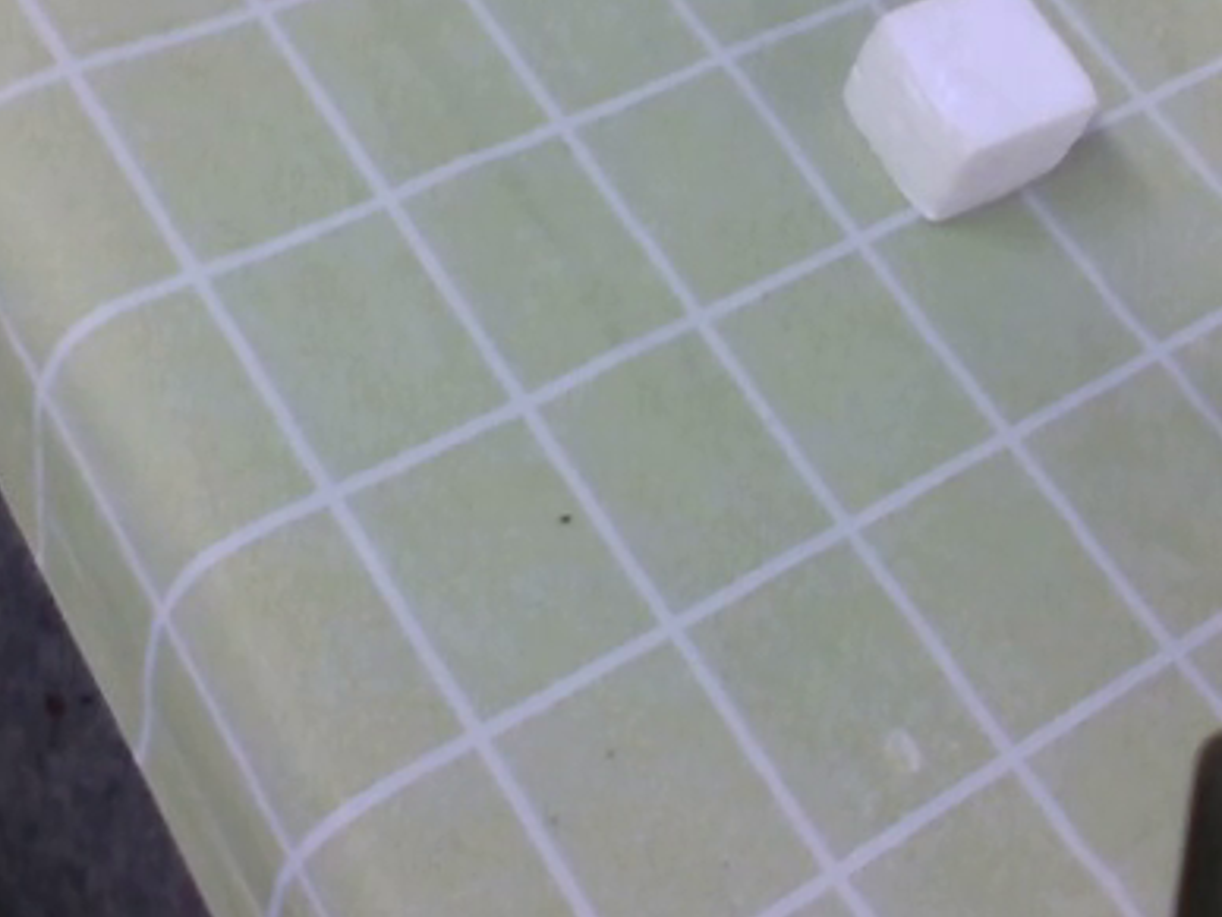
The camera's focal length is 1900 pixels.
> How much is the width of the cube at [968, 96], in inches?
1.7
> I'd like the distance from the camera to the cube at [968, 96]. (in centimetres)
36.9
